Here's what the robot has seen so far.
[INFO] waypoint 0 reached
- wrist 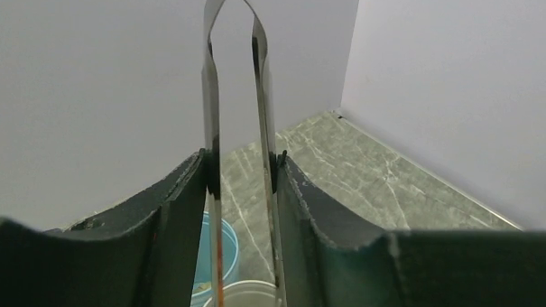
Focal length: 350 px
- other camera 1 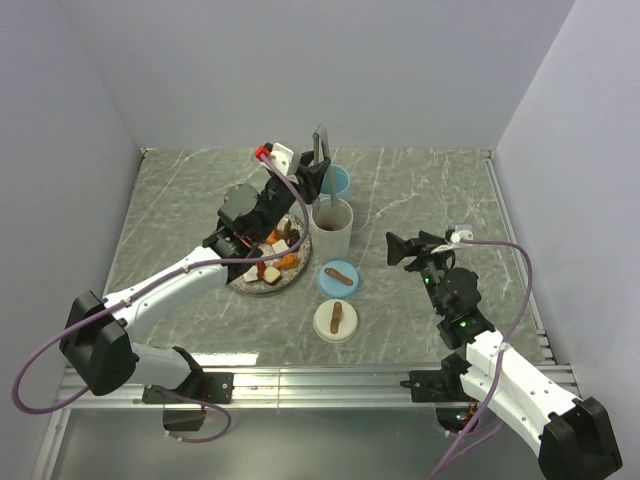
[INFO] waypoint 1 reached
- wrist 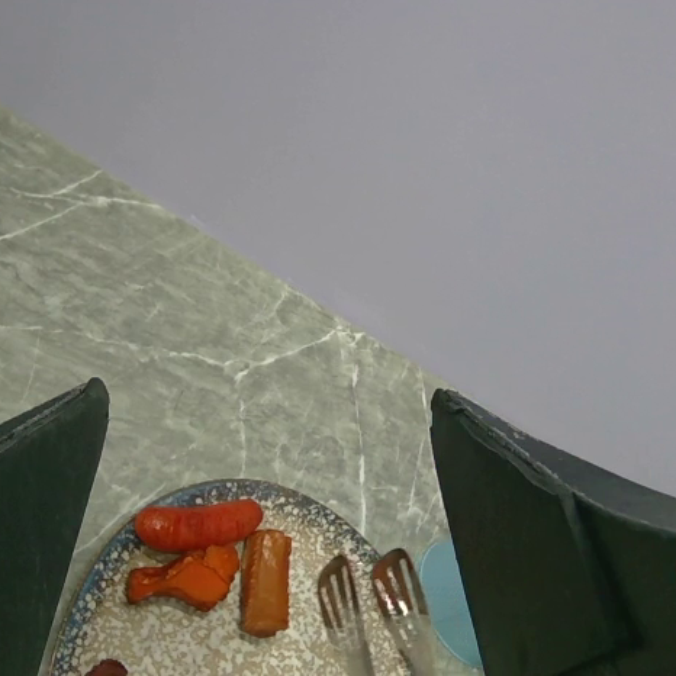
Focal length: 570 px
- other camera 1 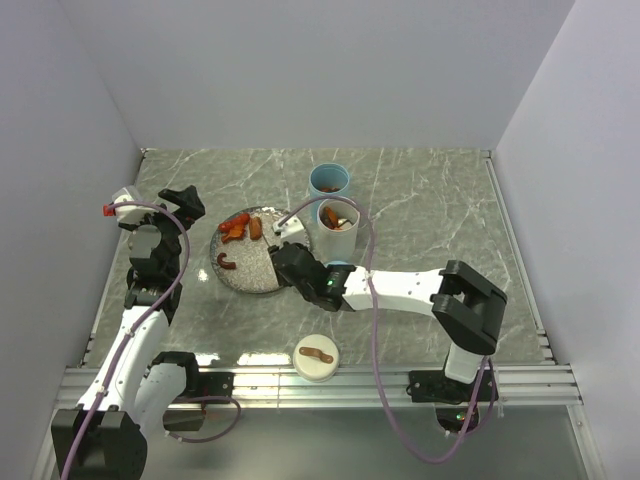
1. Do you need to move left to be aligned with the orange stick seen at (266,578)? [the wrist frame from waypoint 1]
yes
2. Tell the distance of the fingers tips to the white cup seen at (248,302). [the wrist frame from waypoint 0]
The fingertips are 10.6 in from the white cup seen at (248,302).
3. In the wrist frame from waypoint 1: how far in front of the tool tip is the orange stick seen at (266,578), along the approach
I'd say 1.3 in.
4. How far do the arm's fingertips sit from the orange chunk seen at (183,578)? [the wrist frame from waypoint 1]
It's 9.5 in.
